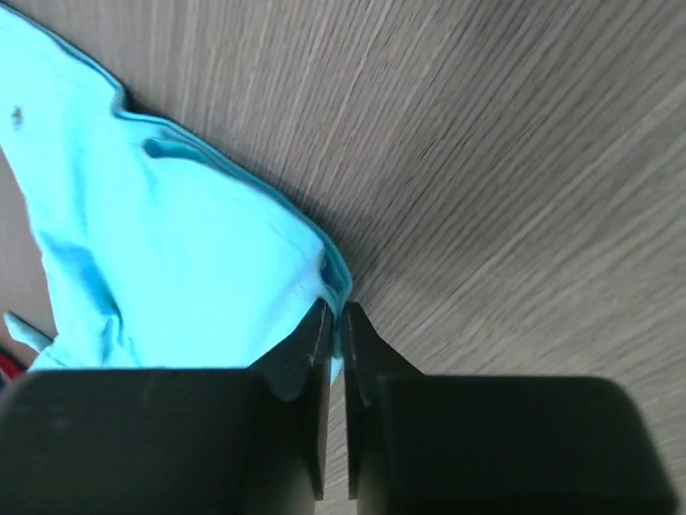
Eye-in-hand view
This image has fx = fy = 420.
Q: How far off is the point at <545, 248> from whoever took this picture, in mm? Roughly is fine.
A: 128 mm
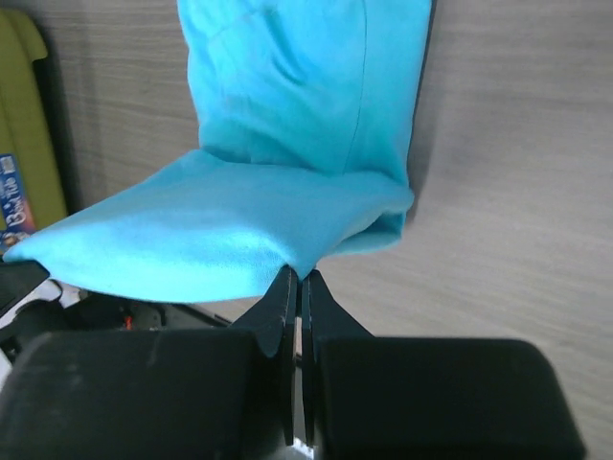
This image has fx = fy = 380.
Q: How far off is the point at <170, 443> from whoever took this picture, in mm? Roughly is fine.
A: 29 mm
